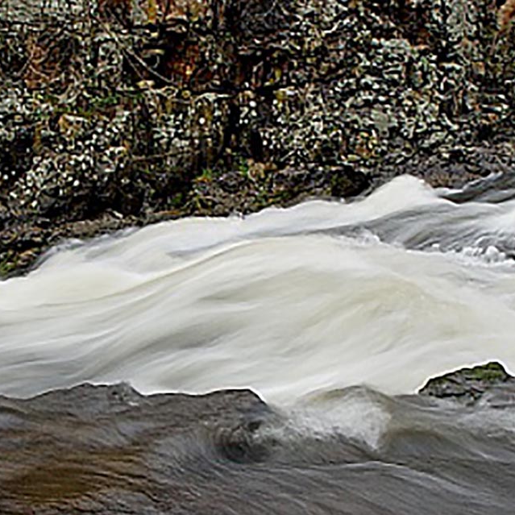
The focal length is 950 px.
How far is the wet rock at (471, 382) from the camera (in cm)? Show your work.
Opposite edges: (418, 394), (510, 374)
Real size ~ 35.2 cm
Size in pixels = sqrt((510 - 418)**2 + (394 - 374)**2) = 94 px
Distance = focal length * real size / size in pixels = 950 * 35.2 / 94 = 355.7 cm
